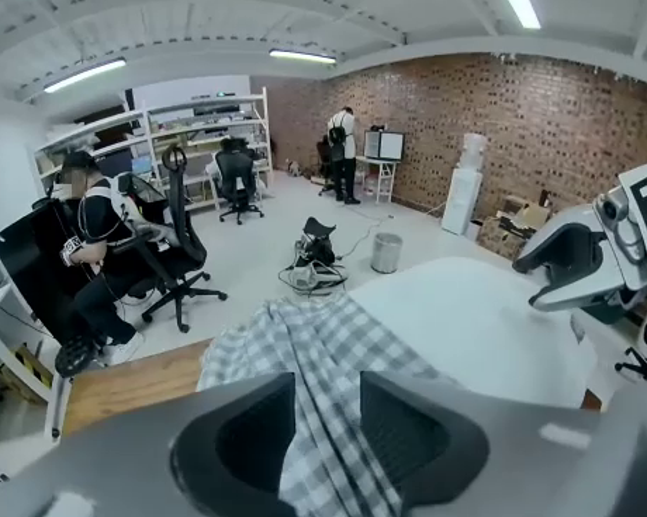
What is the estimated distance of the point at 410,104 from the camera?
112.34 inches

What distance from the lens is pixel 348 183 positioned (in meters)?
3.425

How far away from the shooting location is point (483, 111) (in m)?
2.091

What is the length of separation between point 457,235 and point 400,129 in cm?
198.1

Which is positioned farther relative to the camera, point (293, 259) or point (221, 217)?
point (221, 217)

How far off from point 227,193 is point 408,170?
9.088 feet

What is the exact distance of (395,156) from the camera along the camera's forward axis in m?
3.170

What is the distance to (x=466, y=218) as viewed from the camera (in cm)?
242.3

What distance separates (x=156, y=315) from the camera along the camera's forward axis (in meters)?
1.373

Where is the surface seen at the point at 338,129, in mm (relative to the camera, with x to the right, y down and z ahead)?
(227, -2015, 3069)

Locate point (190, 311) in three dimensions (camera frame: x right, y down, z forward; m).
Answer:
(-1.012, 0.389, 1.430)

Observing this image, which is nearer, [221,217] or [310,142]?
[221,217]

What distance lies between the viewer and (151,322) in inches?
51.60

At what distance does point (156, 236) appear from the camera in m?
1.032

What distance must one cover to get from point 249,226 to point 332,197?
168.9 centimetres

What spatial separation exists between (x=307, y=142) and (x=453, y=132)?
353.1 cm

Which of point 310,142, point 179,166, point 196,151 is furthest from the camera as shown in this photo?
point 310,142

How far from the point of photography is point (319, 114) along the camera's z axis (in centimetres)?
442.7

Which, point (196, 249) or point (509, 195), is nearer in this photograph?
point (196, 249)

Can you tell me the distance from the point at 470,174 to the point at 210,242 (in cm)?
324.3

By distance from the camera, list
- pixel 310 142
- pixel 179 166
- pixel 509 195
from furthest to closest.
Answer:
1. pixel 310 142
2. pixel 509 195
3. pixel 179 166

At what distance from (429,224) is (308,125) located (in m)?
3.898

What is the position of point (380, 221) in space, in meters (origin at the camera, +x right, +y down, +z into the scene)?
(0.770, -0.512, 2.821)
